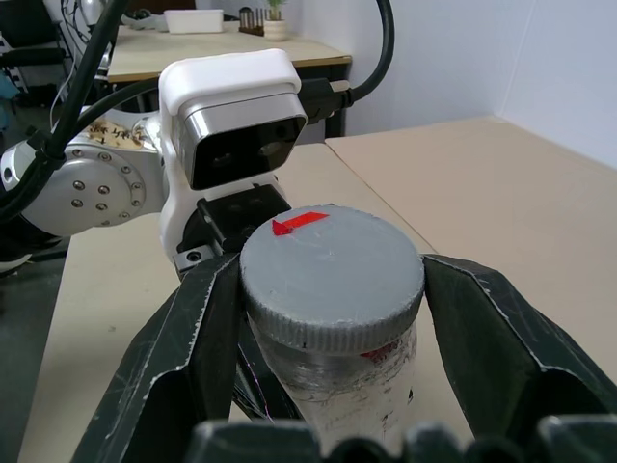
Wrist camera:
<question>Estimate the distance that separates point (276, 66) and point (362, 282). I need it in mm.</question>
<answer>83</answer>
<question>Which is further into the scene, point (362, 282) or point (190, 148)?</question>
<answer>point (190, 148)</answer>
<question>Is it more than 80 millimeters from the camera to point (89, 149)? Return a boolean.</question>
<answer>true</answer>
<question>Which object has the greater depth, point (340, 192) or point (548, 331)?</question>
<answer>point (340, 192)</answer>
